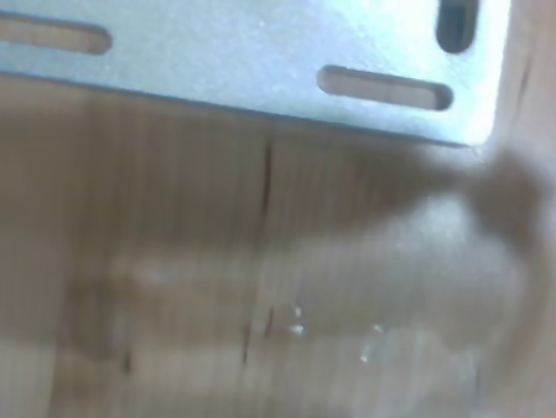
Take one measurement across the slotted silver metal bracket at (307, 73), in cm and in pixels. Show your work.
Real size ≈ 11.0 cm
Endpoints: (3, 73), (500, 73)
Apparent size = 500 - 3 = 497 px
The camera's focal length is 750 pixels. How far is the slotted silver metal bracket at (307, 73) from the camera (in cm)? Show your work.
Depth = focal length · real size / apparent size = 750 · 11.0 / 497 = 16.6 cm
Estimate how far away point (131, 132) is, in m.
0.172
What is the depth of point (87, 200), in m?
0.174
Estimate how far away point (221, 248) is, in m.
0.178
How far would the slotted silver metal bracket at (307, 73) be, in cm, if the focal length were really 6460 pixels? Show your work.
Depth = focal length · real size / apparent size = 6460 · 11.0 / 497 = 143.0 cm
